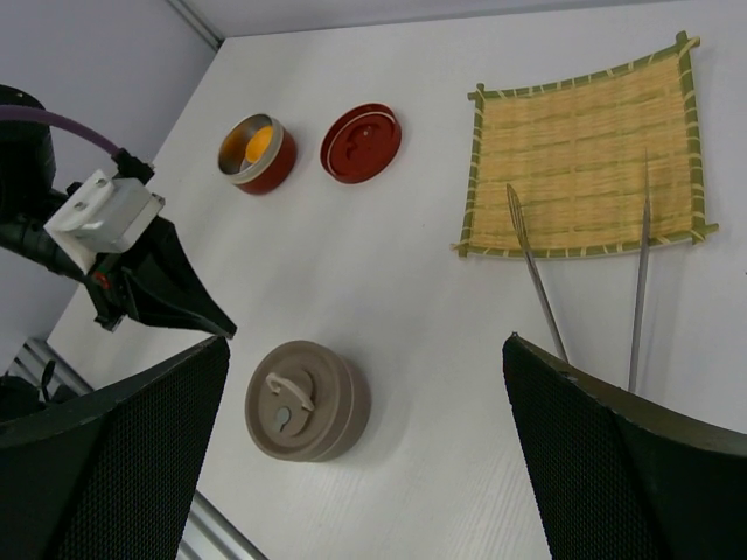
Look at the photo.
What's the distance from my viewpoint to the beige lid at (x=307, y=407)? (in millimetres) 432 mm
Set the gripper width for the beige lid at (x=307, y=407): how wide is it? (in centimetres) 12.7 cm
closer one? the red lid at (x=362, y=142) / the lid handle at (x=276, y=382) the lid handle
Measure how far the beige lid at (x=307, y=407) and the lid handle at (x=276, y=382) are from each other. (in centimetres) 5.0 cm
